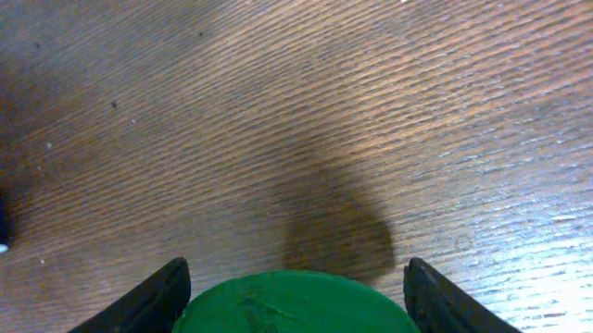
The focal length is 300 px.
Any idea how far pixel column 380, row 307 is from pixel column 365, row 316 in centimetres? 0.4 cm
Order pixel column 234, row 315 and pixel column 369, row 240 by distance to the camera: which is closest? Pixel column 234, row 315
How far is pixel column 369, row 240 located from pixel column 193, row 281 in centimetres? 6.0 cm
